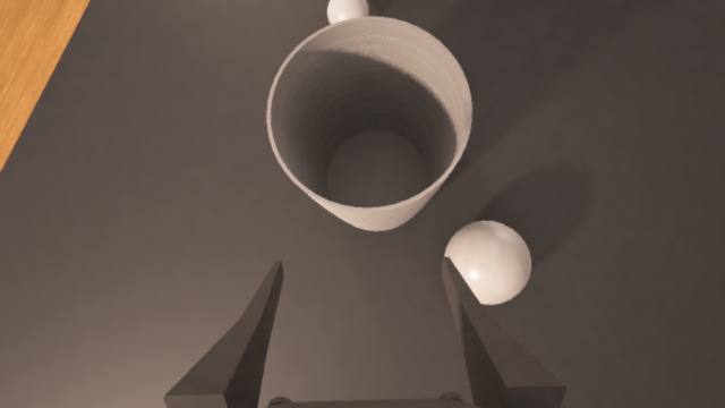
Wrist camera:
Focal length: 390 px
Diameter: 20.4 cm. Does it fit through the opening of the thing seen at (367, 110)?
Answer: no
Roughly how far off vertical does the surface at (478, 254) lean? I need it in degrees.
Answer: 65°
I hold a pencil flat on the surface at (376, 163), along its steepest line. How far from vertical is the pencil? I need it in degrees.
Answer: 90°
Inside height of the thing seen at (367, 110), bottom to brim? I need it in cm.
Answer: 16.1 cm
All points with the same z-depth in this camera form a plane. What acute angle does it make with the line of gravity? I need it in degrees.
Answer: 80°
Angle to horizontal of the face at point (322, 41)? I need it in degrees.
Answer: 89°
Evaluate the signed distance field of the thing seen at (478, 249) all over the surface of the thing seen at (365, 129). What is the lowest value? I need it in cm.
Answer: 3.4 cm
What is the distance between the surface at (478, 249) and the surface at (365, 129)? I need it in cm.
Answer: 15.4 cm
